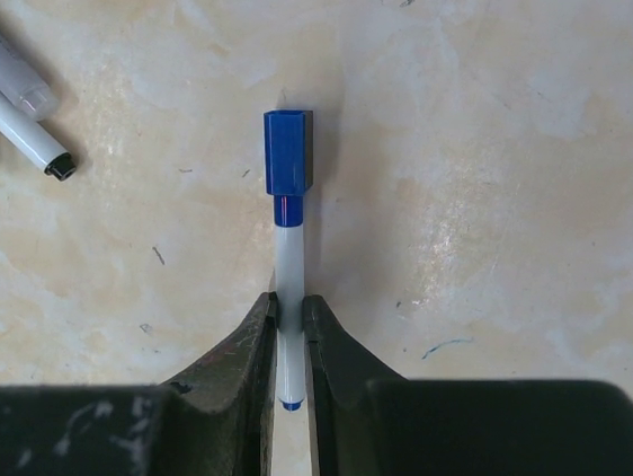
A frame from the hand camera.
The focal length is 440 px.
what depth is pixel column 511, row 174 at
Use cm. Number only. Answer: 13.1
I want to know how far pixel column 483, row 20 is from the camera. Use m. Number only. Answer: 0.118
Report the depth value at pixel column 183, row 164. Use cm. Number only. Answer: 14.0
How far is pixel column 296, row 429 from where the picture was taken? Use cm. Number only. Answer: 17.2
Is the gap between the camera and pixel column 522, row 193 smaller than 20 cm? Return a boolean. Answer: true
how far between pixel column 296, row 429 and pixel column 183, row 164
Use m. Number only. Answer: 0.109
